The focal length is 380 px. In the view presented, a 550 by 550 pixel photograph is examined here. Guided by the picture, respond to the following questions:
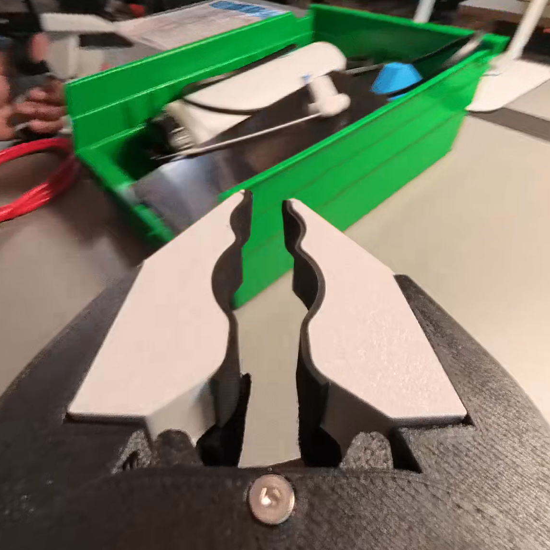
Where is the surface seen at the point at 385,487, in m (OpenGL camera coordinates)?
(0.015, -0.028, -0.056)

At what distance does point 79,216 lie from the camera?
0.335m

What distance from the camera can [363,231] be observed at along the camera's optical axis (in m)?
0.302

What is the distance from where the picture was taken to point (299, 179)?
211 mm

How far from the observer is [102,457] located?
0.062 m

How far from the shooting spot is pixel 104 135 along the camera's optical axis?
1.045 ft

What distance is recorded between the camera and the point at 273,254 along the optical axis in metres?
0.244

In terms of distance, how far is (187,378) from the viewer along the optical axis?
0.073 m

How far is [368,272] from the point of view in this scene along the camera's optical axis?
0.098 meters

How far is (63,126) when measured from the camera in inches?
16.95

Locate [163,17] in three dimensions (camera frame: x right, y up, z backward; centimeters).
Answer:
(-23.8, 54.8, -74.8)
